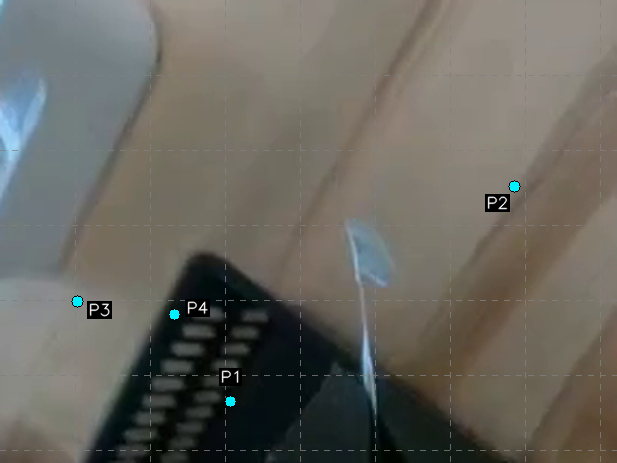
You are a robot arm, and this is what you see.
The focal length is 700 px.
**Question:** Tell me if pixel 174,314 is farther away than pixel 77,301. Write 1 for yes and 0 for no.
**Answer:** 0

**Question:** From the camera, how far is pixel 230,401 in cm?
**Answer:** 25.0

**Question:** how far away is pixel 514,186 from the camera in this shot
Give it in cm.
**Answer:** 21.6

